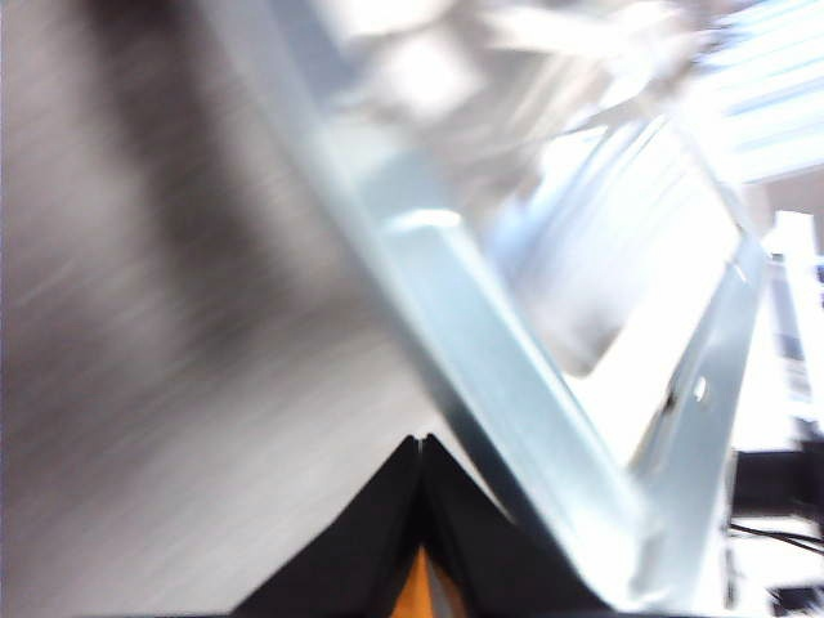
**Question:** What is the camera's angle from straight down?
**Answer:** 54 deg

